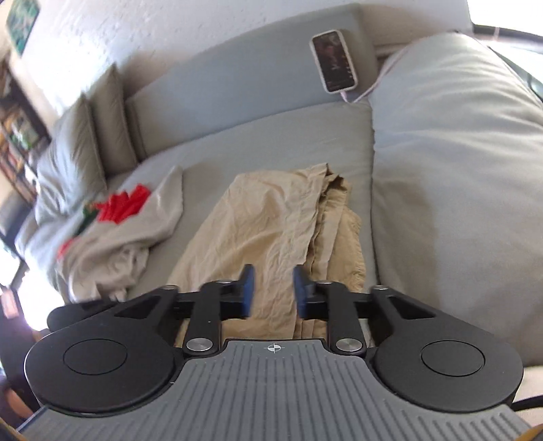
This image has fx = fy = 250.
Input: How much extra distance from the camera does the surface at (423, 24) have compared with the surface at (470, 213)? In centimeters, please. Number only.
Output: 29.2
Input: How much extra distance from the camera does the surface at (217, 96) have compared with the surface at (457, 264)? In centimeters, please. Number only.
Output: 51.7
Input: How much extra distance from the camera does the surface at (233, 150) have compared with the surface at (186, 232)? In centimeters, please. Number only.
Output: 16.3
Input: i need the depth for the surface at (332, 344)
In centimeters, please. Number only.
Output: 5.9
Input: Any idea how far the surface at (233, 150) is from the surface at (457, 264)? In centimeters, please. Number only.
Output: 51.3
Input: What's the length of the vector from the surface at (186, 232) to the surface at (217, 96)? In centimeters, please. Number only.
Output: 48.3
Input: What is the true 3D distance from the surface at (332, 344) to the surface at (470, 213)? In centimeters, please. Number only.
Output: 21.1
